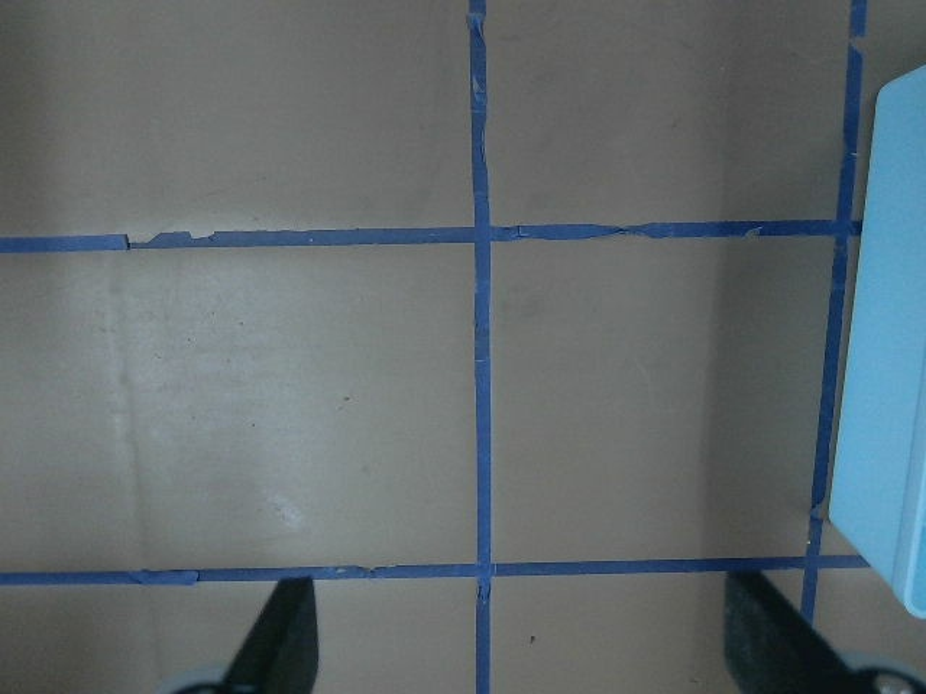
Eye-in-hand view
left/right shift for the pale blue bin located at (878, 495)	Right by 24.4 centimetres.
the pale blue bin located at (878, 495) forward offset from the gripper tips along the approach axis	25.2 centimetres.
